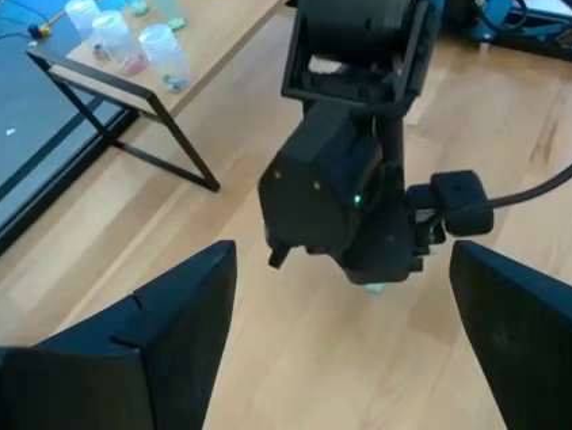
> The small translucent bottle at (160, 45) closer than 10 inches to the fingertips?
No.
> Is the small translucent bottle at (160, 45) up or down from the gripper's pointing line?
Up.
